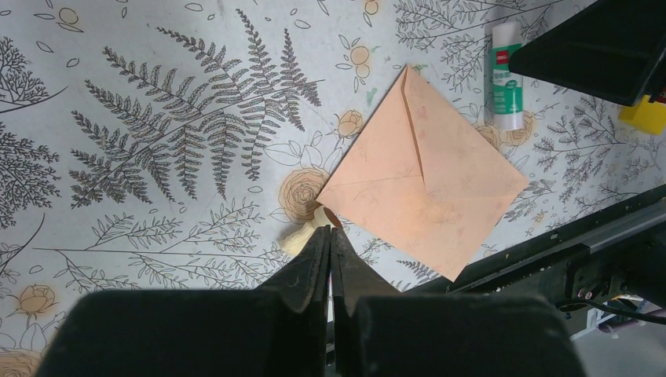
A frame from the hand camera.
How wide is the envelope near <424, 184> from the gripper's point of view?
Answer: about 11.0 centimeters
